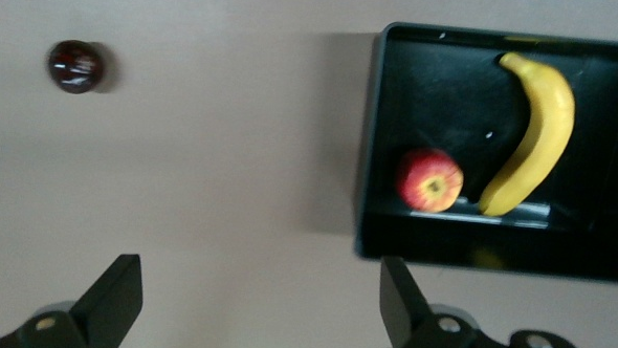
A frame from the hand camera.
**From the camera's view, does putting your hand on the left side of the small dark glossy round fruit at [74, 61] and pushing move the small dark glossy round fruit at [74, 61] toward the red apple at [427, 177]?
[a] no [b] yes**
b

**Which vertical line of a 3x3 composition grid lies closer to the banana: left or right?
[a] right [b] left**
a

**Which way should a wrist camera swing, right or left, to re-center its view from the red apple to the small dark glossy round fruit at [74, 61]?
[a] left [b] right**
a

